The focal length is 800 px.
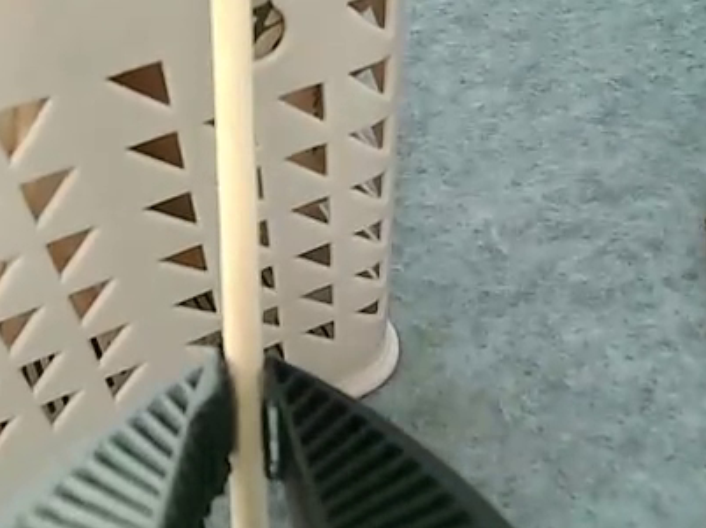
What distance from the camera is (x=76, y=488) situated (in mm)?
94

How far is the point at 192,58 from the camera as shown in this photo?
0.483 feet

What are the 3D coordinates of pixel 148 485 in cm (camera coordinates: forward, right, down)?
(9.5, -2.4, 2.6)

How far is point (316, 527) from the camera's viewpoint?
92 millimetres

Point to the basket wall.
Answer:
(76, 258)

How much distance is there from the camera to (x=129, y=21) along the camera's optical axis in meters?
0.136

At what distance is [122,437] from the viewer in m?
0.103

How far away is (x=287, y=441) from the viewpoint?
110mm

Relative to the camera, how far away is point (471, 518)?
0.091 metres

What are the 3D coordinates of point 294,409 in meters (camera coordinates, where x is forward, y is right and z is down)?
(0.113, -0.008, 0.021)

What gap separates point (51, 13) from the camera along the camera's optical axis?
12.9 centimetres
